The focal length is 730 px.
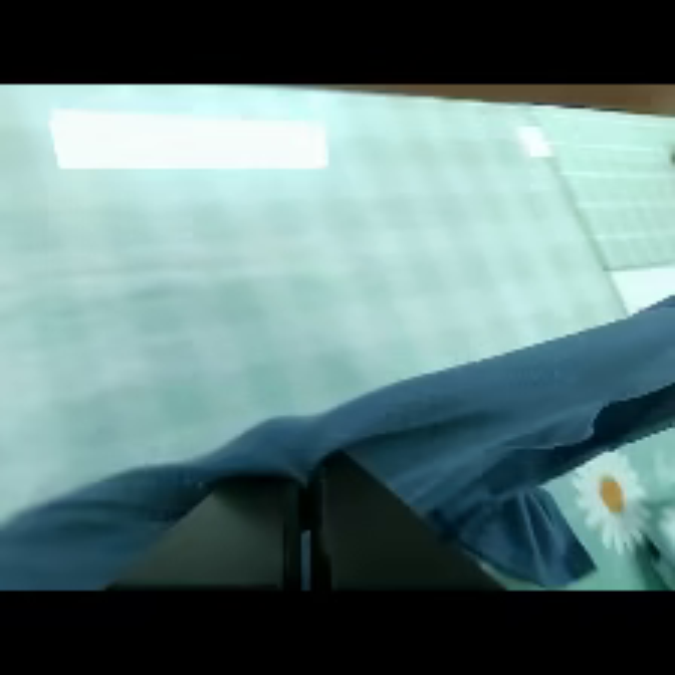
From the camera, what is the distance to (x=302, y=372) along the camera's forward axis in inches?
24.43

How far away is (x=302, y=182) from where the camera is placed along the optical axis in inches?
27.88

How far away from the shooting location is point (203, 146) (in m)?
0.663

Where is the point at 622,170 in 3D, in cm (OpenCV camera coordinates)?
(44.2, -25.8, 103.9)

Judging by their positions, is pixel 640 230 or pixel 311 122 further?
pixel 640 230

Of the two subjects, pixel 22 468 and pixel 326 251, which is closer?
pixel 22 468

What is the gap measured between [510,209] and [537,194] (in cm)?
6.7

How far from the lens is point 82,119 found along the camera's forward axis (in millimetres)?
608

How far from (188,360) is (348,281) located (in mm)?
192

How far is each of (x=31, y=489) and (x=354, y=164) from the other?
1.509ft

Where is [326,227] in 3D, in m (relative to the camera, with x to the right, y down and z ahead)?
(0.012, -0.118, 0.702)

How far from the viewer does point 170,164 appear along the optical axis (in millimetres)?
636

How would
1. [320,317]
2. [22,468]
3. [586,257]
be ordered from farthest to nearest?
[586,257]
[320,317]
[22,468]

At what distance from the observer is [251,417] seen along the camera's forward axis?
577mm

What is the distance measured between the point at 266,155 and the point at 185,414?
0.284 m

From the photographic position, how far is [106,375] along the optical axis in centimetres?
52.9

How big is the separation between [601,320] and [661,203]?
306 millimetres

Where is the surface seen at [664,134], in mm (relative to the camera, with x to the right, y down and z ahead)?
(556, -343, 1152)

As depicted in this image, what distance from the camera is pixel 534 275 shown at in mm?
837

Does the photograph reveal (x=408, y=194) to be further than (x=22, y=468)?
Yes

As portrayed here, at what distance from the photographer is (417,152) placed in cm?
81.4

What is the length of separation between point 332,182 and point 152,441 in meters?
0.339

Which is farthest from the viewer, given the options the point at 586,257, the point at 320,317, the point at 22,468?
the point at 586,257
